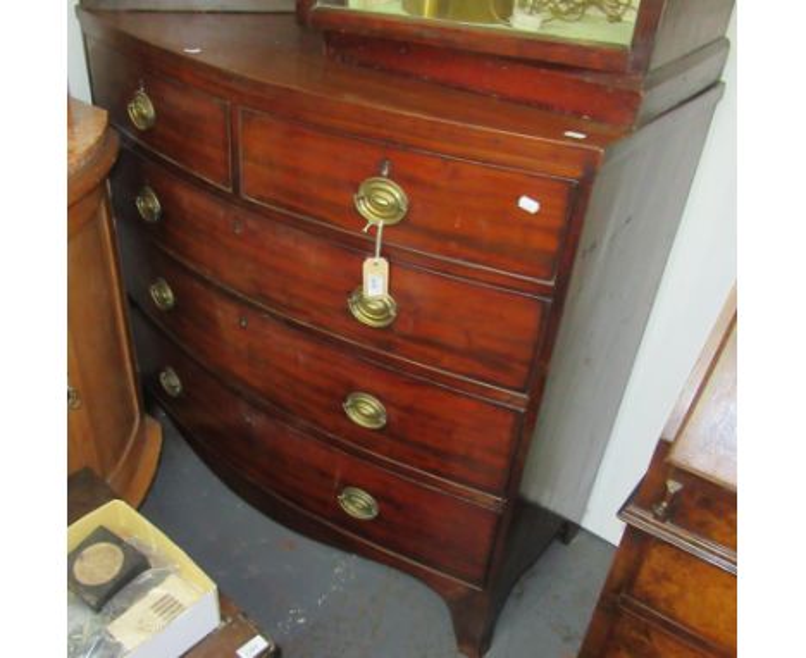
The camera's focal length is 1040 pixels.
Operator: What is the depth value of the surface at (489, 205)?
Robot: Roughly 5.0 feet
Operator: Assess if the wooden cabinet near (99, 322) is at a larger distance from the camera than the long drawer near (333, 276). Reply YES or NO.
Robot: YES
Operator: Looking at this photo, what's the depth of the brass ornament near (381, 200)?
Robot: Roughly 5.3 feet
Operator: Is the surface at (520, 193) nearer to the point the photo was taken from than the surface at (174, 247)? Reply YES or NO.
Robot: YES
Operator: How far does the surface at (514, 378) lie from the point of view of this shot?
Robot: Roughly 5.5 feet
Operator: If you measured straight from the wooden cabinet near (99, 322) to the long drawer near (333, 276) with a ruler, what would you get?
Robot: Roughly 2.1 feet
